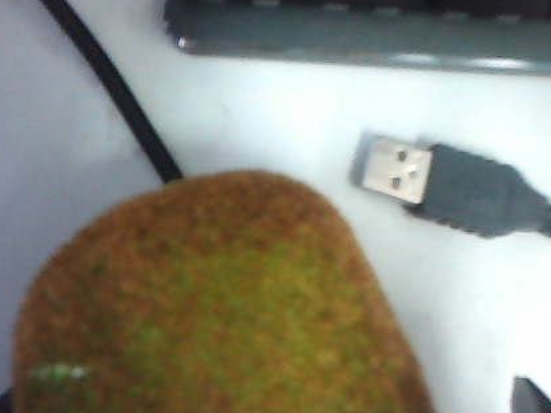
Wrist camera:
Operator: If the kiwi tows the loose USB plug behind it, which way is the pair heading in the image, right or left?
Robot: Left
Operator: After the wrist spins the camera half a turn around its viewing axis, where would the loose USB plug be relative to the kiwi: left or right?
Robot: Left
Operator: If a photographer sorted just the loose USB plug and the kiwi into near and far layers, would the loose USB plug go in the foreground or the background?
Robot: The background
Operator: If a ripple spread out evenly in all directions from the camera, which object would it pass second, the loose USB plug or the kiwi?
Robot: The loose USB plug
